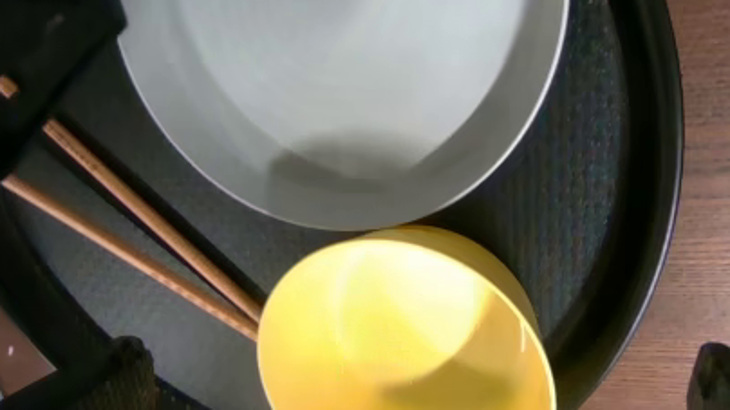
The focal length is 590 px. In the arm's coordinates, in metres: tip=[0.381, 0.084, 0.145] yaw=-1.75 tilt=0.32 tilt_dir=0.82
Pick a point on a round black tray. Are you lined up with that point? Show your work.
Round black tray: pixel (573, 210)
Where the gripper would land: (521, 152)
Error right in the picture: about 0.022 m
Error up in the picture: about -0.022 m
Picture right, in the arm's axes = (cos(yaw), sin(yaw)) = (cos(-1.75), sin(-1.75)) = (-0.178, -0.984)
Picture up, in the arm's axes = (-sin(yaw), cos(yaw)) = (0.984, -0.178)
Move = error right * picture right + error up * picture up = 0.022 * (-0.178, -0.984) + (-0.022) * (0.984, -0.178) = (-0.026, -0.018) m
Goal = tip + move = (0.381, 0.084) + (-0.026, -0.018) = (0.355, 0.066) m
Length of the move = sqrt((-0.026)^2 + (-0.018)^2) = 0.032 m
Lined up (within 0.02 m)? 0.032 >= 0.02, so no
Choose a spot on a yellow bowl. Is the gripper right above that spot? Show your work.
Yellow bowl: pixel (405, 365)
Where the gripper would land: (521, 152)
Error right in the picture: about -0.049 m
Error up in the picture: about -0.107 m
Picture right, in the arm's axes = (cos(yaw), sin(yaw)) = (cos(-1.75), sin(-1.75)) = (-0.178, -0.984)
Picture up, in the arm's axes = (-sin(yaw), cos(yaw)) = (0.984, -0.178)
Move = error right * picture right + error up * picture up = -0.049 * (-0.178, -0.984) + (-0.107) * (0.984, -0.178) = (-0.097, 0.067) m
Goal = tip + move = (0.381, 0.084) + (-0.097, 0.067) = (0.284, 0.151) m
Length of the move = sqrt((-0.097)^2 + 0.067^2) = 0.118 m
Lined up (within 0.02 m)? 0.118 >= 0.02, so no
